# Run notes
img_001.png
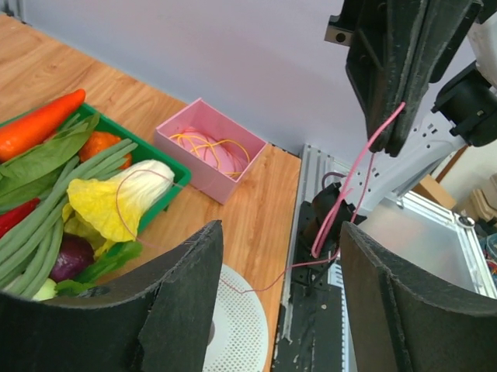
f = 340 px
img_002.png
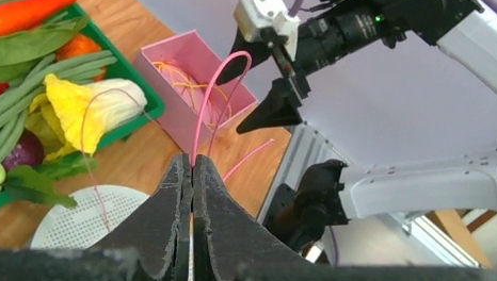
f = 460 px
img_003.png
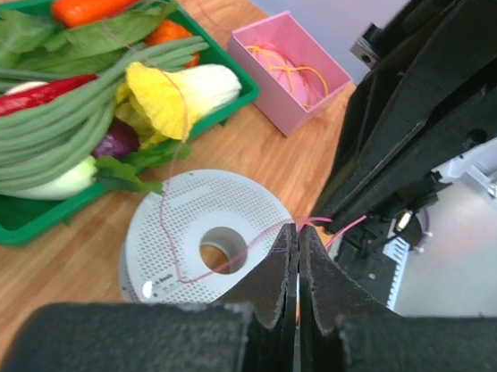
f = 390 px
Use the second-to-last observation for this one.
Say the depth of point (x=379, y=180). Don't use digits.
six hundred sixteen millimetres

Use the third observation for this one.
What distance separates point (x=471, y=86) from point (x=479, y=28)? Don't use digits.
twenty-six millimetres

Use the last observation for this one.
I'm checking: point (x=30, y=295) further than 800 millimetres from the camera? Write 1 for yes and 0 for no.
0

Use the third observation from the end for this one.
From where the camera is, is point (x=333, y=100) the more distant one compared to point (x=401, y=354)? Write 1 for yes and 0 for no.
1

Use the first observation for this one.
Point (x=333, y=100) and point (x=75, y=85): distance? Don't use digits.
five hundred forty-nine millimetres

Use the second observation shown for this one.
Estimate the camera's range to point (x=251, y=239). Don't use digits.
eighty-three millimetres

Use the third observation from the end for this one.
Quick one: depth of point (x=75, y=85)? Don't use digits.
six hundred ninety-five millimetres

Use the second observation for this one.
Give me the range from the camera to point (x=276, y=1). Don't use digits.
four hundred fifty-five millimetres

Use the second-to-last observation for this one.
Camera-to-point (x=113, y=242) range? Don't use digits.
seventy-eight millimetres

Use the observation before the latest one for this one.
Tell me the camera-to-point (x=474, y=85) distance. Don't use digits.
eight hundred fifty millimetres

